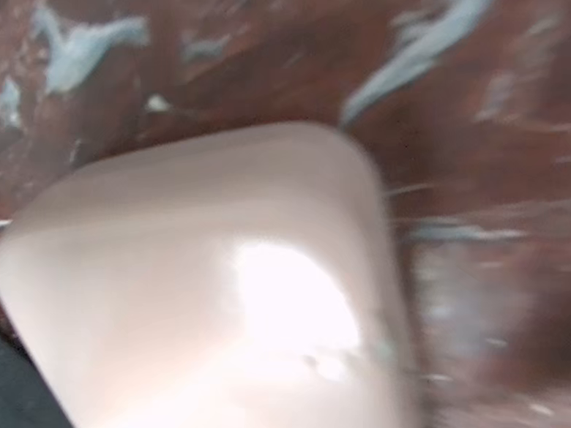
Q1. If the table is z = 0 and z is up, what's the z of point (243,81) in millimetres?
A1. 0 mm.

